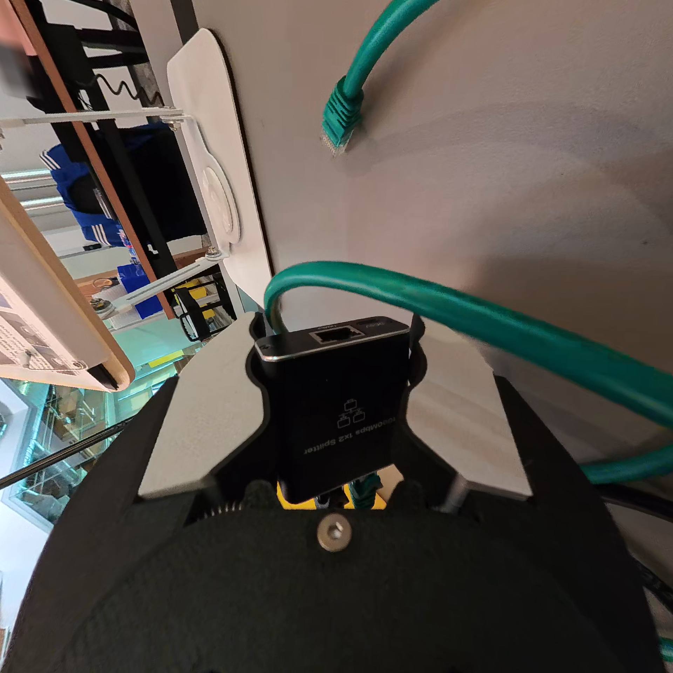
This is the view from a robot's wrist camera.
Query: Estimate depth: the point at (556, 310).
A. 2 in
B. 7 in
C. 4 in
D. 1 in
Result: C
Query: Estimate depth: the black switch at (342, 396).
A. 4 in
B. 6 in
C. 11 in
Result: A
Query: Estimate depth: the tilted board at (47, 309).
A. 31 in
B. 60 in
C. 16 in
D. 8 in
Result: D
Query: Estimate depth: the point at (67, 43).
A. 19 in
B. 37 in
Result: B
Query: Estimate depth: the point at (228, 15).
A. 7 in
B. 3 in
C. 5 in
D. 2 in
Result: A
